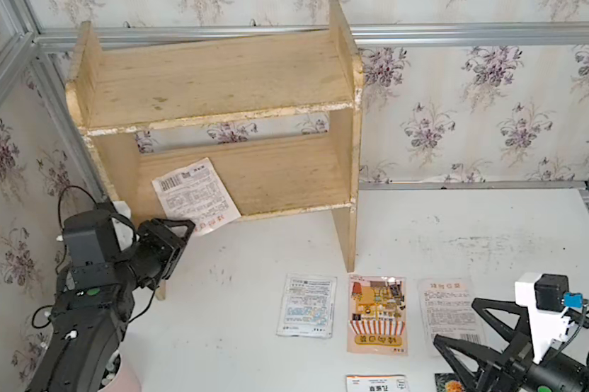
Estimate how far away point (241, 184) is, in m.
0.937
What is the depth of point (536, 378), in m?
0.556
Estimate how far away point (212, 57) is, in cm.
81.7
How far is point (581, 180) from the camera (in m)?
1.284
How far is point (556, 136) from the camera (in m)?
1.178
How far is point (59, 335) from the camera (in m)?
0.554
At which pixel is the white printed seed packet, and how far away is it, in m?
(309, 301), 1.022 m
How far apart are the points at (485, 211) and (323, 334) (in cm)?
50.7
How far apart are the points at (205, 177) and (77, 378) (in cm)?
50.8
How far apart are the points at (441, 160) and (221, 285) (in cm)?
58.9
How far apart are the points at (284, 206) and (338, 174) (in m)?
0.124
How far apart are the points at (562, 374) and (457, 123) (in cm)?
72.7
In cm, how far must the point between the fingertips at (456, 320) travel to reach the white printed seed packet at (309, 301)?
44.0
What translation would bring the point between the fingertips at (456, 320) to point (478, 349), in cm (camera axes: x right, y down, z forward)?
0.6, 1.8, -7.7
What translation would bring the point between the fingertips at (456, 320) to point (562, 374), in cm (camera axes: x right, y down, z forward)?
9.2, 4.4, -8.4
